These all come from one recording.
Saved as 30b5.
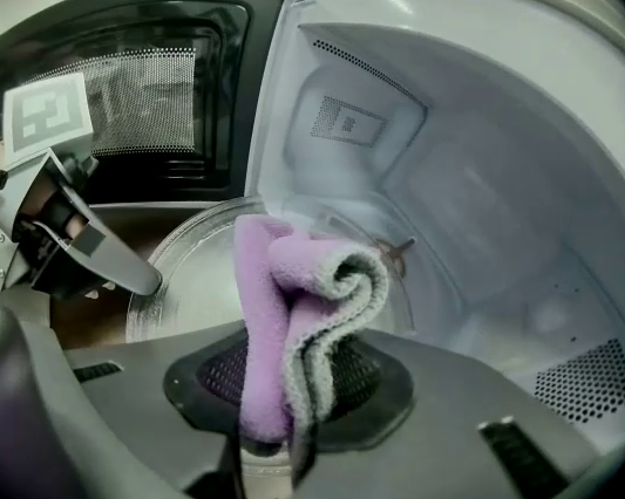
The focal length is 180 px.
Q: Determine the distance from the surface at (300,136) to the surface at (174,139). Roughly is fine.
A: 15 centimeters.
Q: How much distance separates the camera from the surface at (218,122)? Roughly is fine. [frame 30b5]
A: 13 centimeters.
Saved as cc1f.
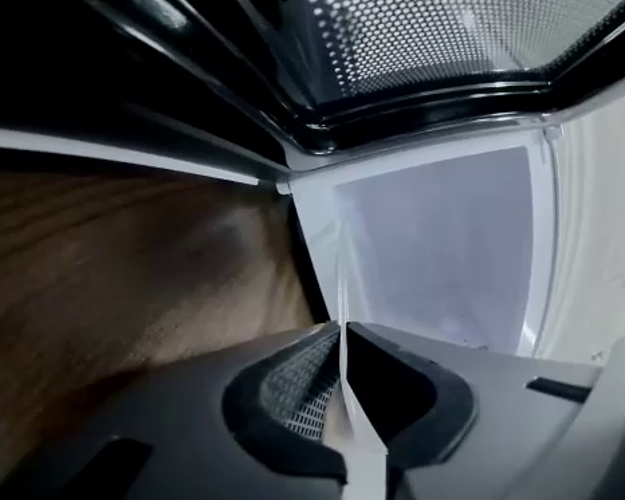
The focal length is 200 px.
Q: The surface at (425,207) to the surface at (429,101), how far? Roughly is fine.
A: 34 centimeters.
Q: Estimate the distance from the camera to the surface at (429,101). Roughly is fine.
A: 7 centimeters.
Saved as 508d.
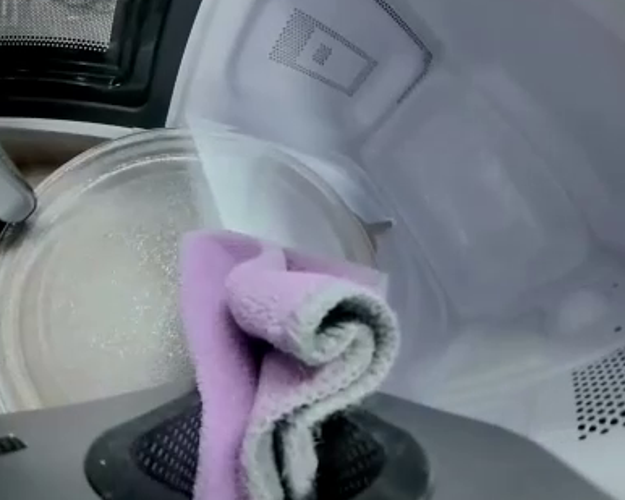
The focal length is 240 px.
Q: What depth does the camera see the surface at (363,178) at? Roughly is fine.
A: 34 centimeters.
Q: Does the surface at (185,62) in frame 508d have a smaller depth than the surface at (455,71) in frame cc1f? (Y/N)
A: N.
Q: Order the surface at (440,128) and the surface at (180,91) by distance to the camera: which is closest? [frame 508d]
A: The surface at (180,91).
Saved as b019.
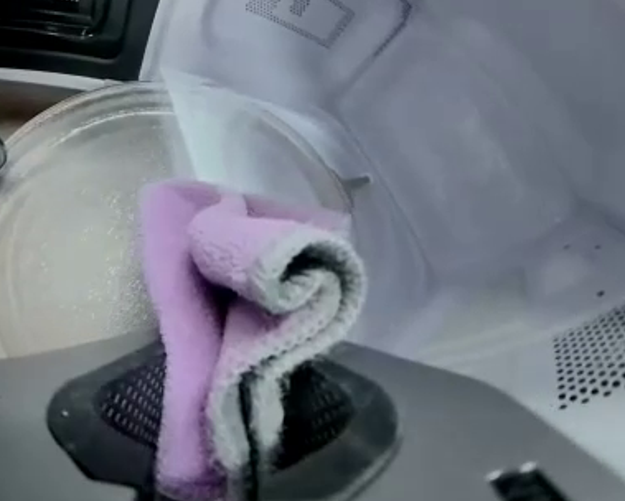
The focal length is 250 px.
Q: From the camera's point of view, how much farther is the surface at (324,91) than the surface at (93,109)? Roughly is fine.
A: 20 centimeters.
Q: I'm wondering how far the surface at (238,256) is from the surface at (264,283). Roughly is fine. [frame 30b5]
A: 3 centimeters.
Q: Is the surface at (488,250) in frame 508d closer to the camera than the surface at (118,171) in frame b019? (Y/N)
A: N.
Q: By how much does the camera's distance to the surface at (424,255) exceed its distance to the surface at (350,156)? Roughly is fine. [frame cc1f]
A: 29 centimeters.
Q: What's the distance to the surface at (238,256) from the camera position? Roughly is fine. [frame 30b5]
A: 10 centimeters.
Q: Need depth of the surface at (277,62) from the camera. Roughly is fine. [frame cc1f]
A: 5 centimeters.
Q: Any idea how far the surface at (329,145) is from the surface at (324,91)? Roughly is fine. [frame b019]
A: 9 centimeters.
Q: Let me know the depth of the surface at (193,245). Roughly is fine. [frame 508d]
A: 11 centimeters.
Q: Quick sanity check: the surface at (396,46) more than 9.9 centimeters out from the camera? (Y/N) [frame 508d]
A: Y.
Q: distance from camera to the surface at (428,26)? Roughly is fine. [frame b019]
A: 23 centimeters.
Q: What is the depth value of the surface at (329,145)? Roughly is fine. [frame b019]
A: 29 centimeters.
